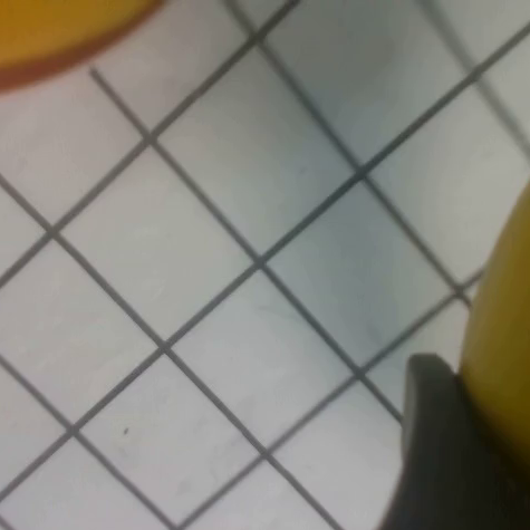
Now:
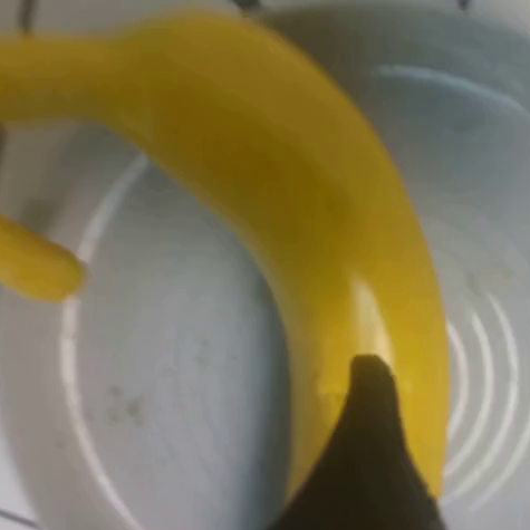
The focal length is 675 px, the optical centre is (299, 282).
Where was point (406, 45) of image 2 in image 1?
out of view
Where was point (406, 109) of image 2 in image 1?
out of view
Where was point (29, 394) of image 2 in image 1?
out of view
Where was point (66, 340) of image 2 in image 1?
out of view
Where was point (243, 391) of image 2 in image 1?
out of view
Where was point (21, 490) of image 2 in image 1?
out of view
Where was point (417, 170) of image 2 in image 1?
out of view
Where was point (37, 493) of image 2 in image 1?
out of view
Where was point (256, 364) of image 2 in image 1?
out of view
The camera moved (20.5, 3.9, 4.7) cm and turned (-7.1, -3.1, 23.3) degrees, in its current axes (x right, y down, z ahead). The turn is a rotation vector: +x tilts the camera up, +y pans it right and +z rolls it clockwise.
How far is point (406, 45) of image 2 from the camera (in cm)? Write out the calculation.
In image 1: out of view, so can't triangulate
Depth ≈ 16.4 cm
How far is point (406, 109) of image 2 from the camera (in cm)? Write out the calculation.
In image 1: out of view, so can't triangulate
Depth ≈ 17.2 cm
